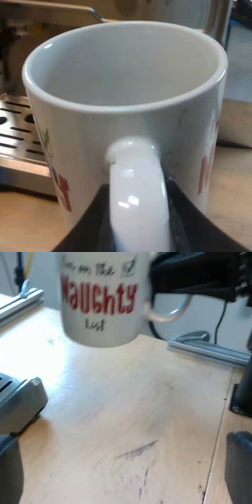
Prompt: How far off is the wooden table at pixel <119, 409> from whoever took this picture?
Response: 48.0 cm

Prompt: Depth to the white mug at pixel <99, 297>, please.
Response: 25.5 cm

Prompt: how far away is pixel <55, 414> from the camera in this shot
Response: 45.7 cm

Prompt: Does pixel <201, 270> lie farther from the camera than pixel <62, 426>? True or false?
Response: False

